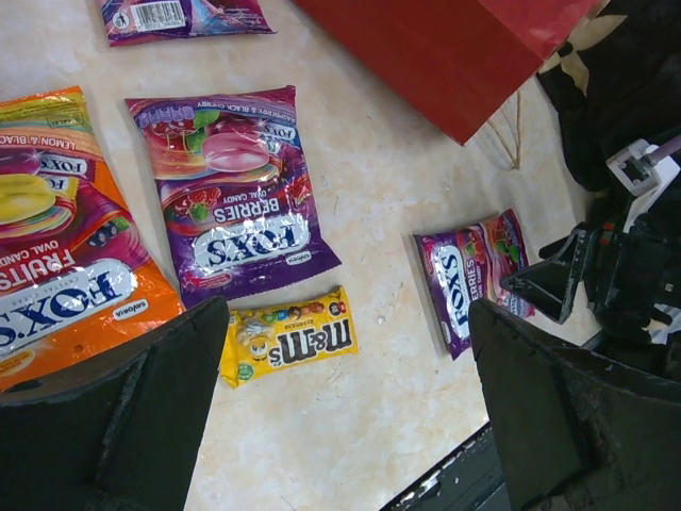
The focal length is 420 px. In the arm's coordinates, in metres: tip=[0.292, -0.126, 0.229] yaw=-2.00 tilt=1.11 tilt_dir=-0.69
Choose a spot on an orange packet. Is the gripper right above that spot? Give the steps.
Orange packet: pixel (83, 290)
Spot straight below the gripper: (235, 319)
Gap right in the picture: about -0.104 m
Gap up in the picture: about 0.017 m
Picture right, in the arm's axes = (cos(yaw), sin(yaw)) = (cos(-2.00), sin(-2.00)) = (-0.416, -0.909)
Picture up, in the arm's axes = (-sin(yaw), cos(yaw)) = (0.909, -0.416)
Move = gap right * picture right + gap up * picture up = -0.104 * (-0.416, -0.909) + 0.017 * (0.909, -0.416) = (0.059, 0.087) m
Goal = tip + move = (0.292, -0.126) + (0.059, 0.087) = (0.351, -0.039) m
Length of the move = sqrt(0.059^2 + 0.087^2) = 0.105 m
Lined up (within 0.02 m)? 0.105 >= 0.02, so no
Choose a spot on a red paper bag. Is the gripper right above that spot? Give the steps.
Red paper bag: pixel (454, 58)
Spot straight below the gripper: (235, 319)
Gap right in the picture: about 0.129 m
Gap up in the picture: about 0.193 m
Picture right, in the arm's axes = (cos(yaw), sin(yaw)) = (cos(-2.00), sin(-2.00)) = (-0.416, -0.909)
Picture up, in the arm's axes = (-sin(yaw), cos(yaw)) = (0.909, -0.416)
Move = gap right * picture right + gap up * picture up = 0.129 * (-0.416, -0.909) + 0.193 * (0.909, -0.416) = (0.122, -0.198) m
Goal = tip + move = (0.292, -0.126) + (0.122, -0.198) = (0.414, -0.324) m
Length of the move = sqrt(0.122^2 + (-0.198)^2) = 0.233 m
Lined up (within 0.02 m)? 0.233 >= 0.02, so no
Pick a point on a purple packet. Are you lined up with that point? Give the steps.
Purple packet: pixel (226, 153)
Spot straight below the gripper: (235, 319)
Gap right in the picture: about -0.017 m
Gap up in the picture: about 0.128 m
Picture right, in the arm's axes = (cos(yaw), sin(yaw)) = (cos(-2.00), sin(-2.00)) = (-0.416, -0.909)
Picture up, in the arm's axes = (-sin(yaw), cos(yaw)) = (0.909, -0.416)
Move = gap right * picture right + gap up * picture up = -0.017 * (-0.416, -0.909) + 0.128 * (0.909, -0.416) = (0.123, -0.038) m
Goal = tip + move = (0.292, -0.126) + (0.123, -0.038) = (0.415, -0.164) m
Length of the move = sqrt(0.123^2 + (-0.038)^2) = 0.129 m
Lined up (within 0.02 m)? 0.129 >= 0.02, so no
